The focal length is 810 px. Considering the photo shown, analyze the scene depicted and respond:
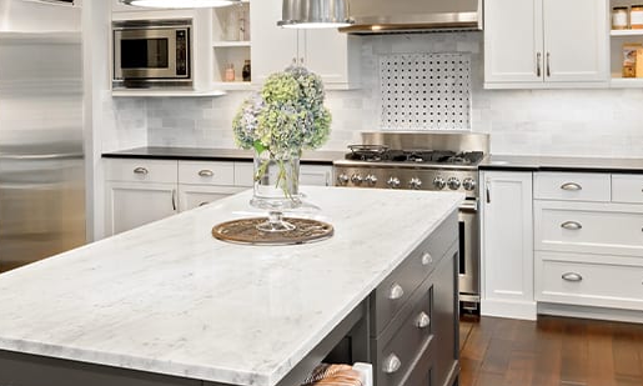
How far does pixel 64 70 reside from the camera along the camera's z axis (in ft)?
13.8

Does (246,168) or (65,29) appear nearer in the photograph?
(65,29)

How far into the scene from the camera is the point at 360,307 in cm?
224

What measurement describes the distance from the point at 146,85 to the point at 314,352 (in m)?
4.33

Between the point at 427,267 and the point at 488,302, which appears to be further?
the point at 488,302

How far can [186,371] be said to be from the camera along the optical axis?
1527 millimetres

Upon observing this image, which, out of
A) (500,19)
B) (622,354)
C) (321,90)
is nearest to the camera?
(321,90)

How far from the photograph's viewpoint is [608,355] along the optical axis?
4293mm

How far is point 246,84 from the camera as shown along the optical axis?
18.8ft

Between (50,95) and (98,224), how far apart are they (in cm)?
193

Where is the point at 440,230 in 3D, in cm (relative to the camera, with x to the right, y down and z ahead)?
(47, 15, 329)

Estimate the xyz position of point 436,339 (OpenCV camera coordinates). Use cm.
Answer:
(45, 57, 326)

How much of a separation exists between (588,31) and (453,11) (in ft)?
2.65

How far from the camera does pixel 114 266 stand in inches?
91.0

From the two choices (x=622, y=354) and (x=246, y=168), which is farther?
(x=246, y=168)

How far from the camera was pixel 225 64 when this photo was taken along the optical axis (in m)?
6.00

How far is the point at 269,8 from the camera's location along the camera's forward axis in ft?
18.1

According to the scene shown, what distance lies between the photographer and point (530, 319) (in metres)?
4.93

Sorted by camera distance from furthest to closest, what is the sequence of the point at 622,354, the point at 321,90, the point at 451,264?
1. the point at 622,354
2. the point at 451,264
3. the point at 321,90

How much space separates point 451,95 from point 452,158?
600 mm

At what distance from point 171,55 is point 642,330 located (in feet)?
11.5

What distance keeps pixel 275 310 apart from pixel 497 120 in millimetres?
3935

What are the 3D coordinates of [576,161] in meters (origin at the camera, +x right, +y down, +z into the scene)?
(1.56, -0.20, 5.06)
